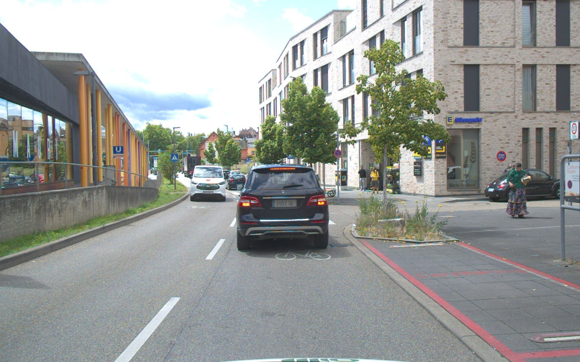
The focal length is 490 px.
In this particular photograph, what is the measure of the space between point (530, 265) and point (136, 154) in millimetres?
60755

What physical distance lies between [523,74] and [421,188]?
824 cm

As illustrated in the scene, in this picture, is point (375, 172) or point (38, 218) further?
point (375, 172)

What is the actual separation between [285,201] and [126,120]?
130 ft

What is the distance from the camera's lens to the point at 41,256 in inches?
347

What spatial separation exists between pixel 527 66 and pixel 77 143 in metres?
25.7

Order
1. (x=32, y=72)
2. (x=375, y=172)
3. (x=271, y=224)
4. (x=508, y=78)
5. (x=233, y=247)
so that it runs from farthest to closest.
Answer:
(x=375, y=172) > (x=508, y=78) > (x=32, y=72) > (x=233, y=247) > (x=271, y=224)

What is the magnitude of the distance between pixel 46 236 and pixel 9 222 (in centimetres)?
111

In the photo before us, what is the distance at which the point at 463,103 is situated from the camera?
26873mm

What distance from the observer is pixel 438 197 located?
87.0 ft

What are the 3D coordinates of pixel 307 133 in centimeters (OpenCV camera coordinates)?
(73, -234, 2685)

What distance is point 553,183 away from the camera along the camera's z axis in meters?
23.3

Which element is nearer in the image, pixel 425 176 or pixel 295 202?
pixel 295 202

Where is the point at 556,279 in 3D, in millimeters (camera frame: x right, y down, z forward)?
(3541, 1304, 6595)

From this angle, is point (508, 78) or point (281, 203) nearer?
point (281, 203)

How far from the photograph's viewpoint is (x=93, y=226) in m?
12.5

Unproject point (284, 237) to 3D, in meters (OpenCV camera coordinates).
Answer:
(-0.20, 1.11, 9.55)

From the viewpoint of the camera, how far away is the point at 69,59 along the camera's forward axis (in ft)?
73.8

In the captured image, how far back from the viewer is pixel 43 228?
11.4 meters

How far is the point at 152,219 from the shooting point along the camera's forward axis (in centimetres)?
1631

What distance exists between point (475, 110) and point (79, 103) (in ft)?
71.9

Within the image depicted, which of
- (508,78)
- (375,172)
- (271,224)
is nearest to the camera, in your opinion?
(271,224)

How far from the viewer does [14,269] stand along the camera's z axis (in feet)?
25.7
